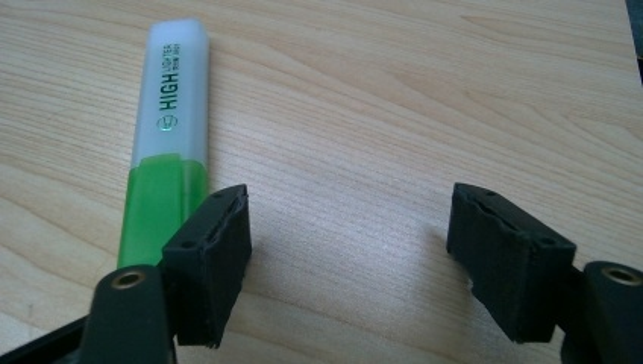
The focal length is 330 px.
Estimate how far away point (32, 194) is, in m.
0.119
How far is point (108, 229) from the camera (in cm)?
11.2
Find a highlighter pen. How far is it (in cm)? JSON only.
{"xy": [169, 175], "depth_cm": 10.6}
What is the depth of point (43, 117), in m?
0.137
